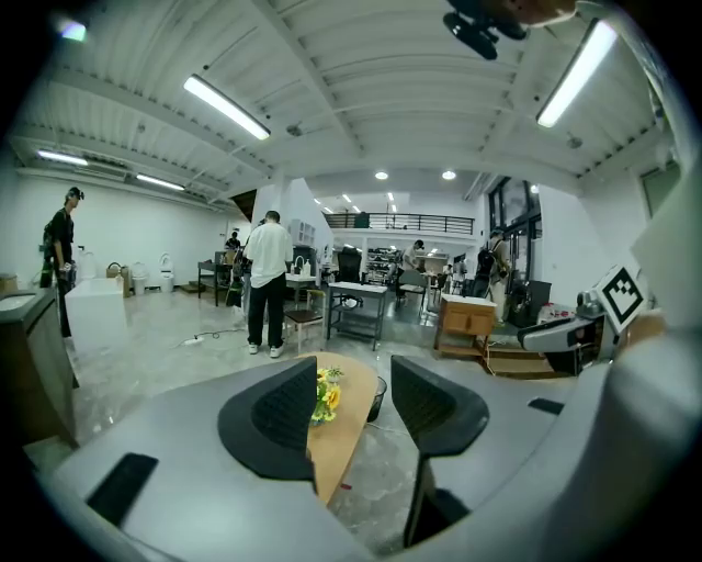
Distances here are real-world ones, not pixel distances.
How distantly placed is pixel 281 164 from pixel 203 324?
3117 millimetres

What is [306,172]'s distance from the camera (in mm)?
2580

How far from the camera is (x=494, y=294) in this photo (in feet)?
6.353

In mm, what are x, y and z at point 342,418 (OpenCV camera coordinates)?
(-46, 528, 512)

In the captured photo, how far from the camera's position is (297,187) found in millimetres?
4112

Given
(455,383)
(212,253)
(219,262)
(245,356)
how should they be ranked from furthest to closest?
(212,253)
(219,262)
(245,356)
(455,383)

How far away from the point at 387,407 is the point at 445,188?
6.596 metres

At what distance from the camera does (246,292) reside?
2.090 meters

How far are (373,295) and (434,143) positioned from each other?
7.657 ft

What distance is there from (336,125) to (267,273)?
1.876 meters

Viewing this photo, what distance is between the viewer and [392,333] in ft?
7.542

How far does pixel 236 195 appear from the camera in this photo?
3570 mm

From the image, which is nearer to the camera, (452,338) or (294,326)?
(452,338)

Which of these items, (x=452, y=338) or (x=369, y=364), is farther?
(x=452, y=338)

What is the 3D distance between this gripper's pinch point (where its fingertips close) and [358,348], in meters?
2.067

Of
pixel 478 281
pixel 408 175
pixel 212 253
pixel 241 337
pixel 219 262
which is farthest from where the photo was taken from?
pixel 408 175

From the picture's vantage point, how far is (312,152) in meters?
2.328

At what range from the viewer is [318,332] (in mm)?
2379

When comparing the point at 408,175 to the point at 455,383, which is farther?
the point at 408,175

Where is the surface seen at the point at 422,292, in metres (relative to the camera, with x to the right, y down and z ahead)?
(1.204, 0.246, 2.803)

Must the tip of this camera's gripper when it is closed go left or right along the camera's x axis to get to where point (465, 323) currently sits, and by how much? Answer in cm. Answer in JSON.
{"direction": "right", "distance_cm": 126.0}

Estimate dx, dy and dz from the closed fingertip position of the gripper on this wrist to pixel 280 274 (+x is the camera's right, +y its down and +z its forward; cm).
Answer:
(-75.9, -9.1, 146.9)

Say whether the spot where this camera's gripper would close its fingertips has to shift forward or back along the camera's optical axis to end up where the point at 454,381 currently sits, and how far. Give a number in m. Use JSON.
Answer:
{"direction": "back", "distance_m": 0.052}

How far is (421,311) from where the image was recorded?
9.511 ft

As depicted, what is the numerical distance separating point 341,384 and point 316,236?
510.4 centimetres

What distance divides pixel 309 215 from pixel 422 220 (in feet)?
13.635

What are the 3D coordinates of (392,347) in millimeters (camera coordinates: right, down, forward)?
(500, 926, 2100)
